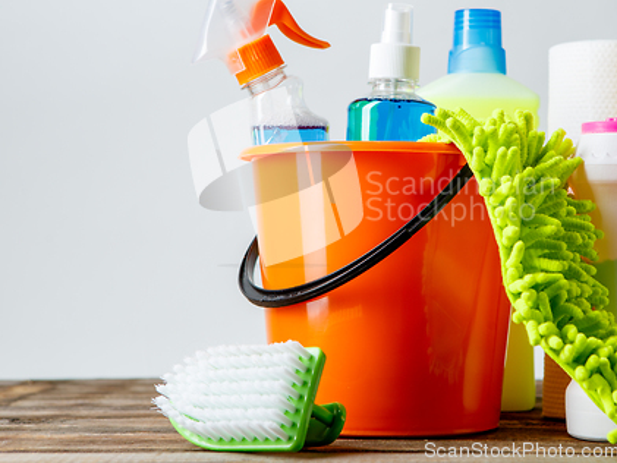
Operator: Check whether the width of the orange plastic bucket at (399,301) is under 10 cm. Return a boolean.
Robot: False
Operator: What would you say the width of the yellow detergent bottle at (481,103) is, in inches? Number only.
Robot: 4.0
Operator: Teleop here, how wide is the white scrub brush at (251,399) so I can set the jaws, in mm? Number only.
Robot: 70
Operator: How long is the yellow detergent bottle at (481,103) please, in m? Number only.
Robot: 0.344
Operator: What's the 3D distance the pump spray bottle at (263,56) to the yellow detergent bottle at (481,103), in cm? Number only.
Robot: 18.4
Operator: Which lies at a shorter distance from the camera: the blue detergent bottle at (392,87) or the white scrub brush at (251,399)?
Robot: white scrub brush
